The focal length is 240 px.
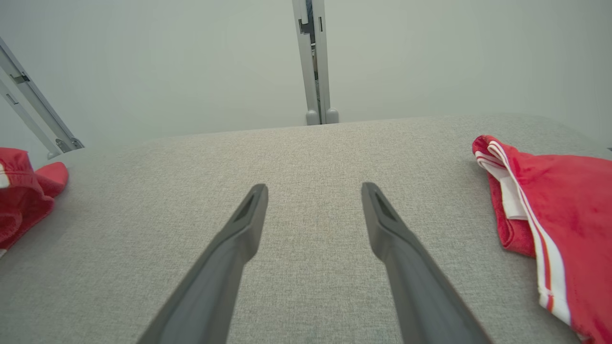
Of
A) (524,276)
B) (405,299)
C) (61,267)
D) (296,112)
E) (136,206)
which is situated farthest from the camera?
(296,112)

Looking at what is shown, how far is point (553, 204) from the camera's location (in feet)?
0.657

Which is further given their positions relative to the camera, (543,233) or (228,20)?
(228,20)

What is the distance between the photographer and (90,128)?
0.921m

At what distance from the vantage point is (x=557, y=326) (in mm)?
154

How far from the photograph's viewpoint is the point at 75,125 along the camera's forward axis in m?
0.918

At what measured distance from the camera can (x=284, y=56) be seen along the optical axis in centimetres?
71.1

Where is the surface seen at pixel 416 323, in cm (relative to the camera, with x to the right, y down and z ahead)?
(2.7, 3.8, 5.7)

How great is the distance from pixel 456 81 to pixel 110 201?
0.875m

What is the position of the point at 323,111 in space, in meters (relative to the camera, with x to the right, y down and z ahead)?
(0.063, -0.203, 0.810)

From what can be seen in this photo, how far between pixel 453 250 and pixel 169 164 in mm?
401

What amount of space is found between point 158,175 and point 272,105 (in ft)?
1.700

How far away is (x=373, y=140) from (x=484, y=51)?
558 millimetres

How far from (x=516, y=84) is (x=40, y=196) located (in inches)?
43.59

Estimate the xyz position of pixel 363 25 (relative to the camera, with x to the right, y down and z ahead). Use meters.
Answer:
(0.158, -0.398, 0.640)

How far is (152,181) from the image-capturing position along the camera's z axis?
13.58 inches

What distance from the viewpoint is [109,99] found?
0.839m

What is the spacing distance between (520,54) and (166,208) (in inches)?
36.39

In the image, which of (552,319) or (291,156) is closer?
(552,319)

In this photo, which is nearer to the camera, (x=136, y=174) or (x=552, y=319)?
(x=552, y=319)

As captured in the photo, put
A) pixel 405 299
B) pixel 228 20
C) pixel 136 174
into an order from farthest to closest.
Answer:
pixel 228 20 → pixel 136 174 → pixel 405 299

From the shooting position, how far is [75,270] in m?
0.239

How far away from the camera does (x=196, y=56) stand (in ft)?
2.384
